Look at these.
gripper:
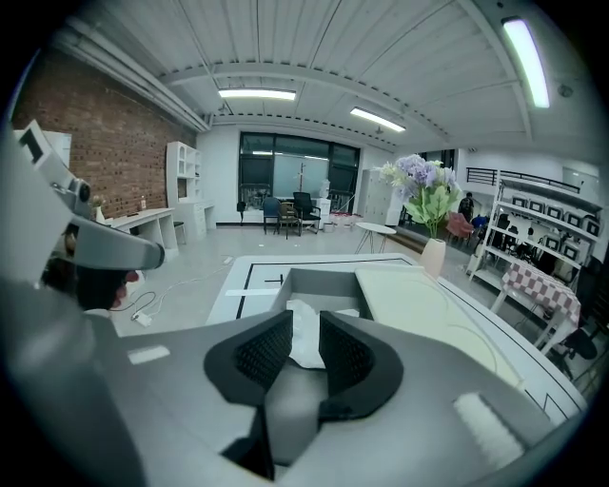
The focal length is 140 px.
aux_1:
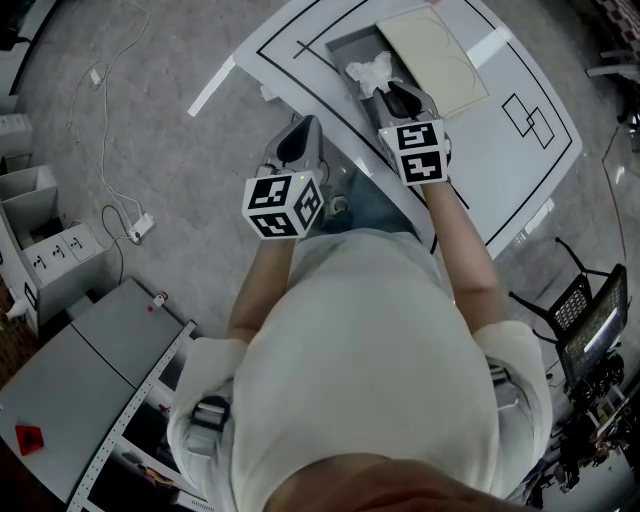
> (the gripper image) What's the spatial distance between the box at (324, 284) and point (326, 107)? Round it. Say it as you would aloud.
Eleven feet
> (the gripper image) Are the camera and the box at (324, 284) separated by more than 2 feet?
No
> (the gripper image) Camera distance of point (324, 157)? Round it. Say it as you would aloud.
Twelve feet
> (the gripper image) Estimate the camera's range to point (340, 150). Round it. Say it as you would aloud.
Twelve feet
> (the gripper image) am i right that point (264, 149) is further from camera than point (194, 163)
Yes
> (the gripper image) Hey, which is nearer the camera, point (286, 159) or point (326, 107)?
Point (326, 107)
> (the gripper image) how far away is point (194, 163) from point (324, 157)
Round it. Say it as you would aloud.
Ten feet
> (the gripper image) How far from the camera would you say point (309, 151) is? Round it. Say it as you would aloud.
Eleven feet
